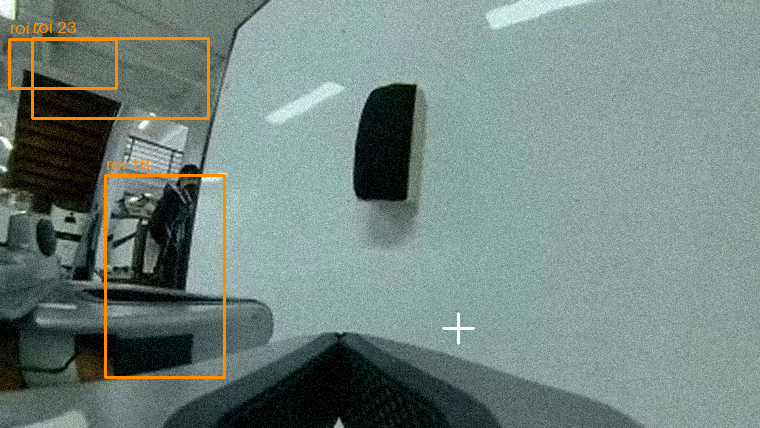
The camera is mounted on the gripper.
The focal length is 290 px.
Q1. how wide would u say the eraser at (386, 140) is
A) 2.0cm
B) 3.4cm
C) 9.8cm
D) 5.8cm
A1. D

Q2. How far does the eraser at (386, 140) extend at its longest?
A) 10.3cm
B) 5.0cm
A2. A

